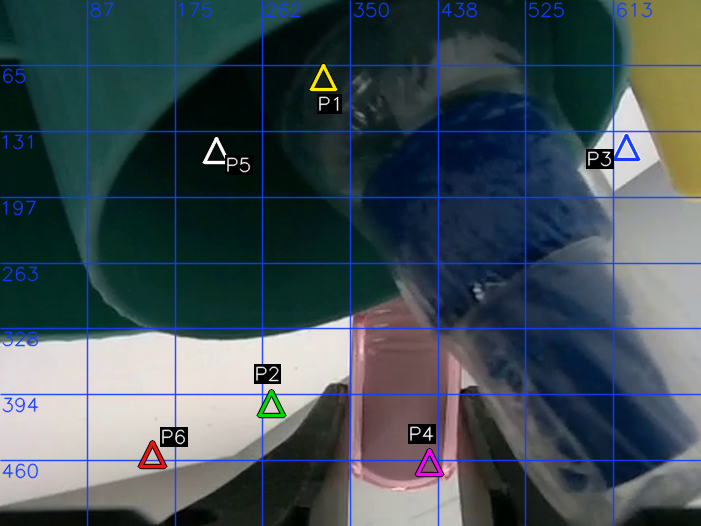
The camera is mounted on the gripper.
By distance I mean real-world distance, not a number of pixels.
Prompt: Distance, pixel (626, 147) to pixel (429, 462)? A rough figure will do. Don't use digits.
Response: Three hundred thirty millimetres.

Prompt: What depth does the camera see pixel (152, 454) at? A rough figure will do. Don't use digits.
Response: Five hundred fifty-seven millimetres.

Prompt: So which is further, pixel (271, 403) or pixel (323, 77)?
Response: Pixel (271, 403).

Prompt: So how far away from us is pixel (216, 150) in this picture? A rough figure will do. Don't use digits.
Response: Ninety millimetres.

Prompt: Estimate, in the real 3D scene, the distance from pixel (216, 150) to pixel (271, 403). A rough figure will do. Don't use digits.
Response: Five hundred eighteen millimetres.

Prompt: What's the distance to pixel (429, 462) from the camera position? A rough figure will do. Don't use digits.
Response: One hundred twenty-six millimetres.

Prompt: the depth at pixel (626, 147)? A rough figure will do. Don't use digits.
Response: Three hundred eighty-eight millimetres.

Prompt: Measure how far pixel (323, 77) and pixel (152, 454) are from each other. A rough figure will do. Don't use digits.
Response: Five hundred fifty-six millimetres.

